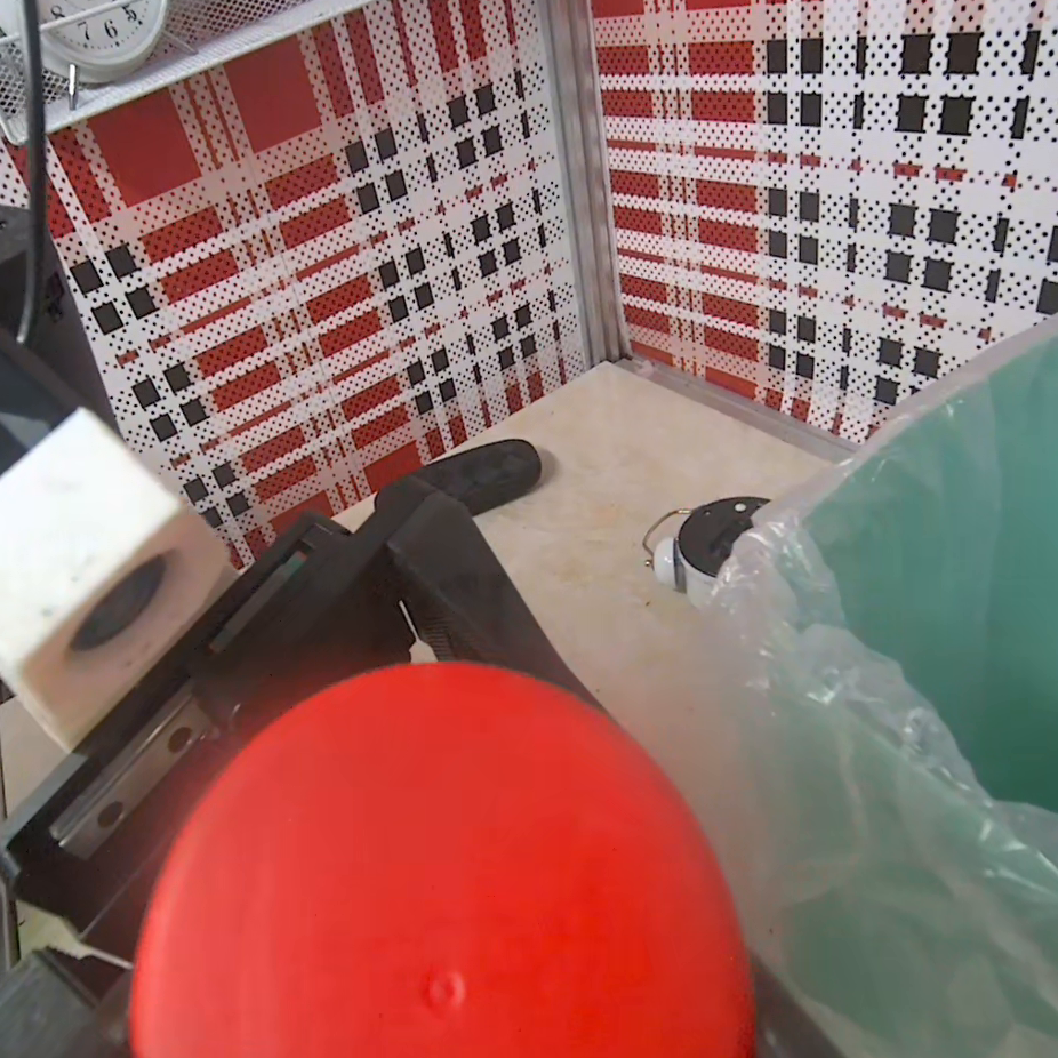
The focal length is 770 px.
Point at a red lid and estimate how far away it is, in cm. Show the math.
Position in the image: (443, 1018)
Edges: (136, 974), (746, 970)
Apparent span = sqrt((746 - 136)^2 + (974 - 970)^2) = 610 px
Physical span ≈ 6.2 cm
Distance from the camera = focal length * physical span / apparent span = 770 * 6.2 / 610 = 7.8 cm
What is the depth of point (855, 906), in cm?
17.6
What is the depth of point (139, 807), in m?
0.167
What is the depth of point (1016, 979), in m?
0.148
